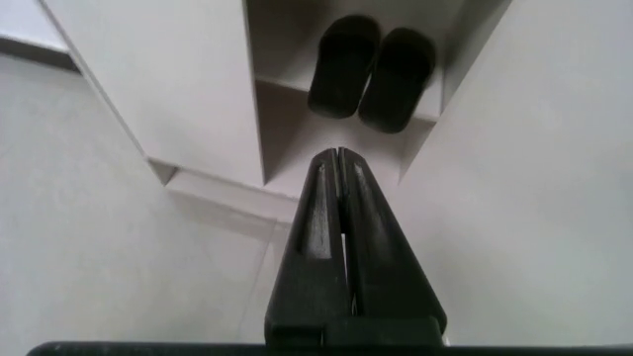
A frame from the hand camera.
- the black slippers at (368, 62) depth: 50.2 cm
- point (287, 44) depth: 53.5 cm
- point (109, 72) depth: 53.3 cm
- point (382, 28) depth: 52.8 cm
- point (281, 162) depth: 70.1 cm
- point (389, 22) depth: 51.7 cm
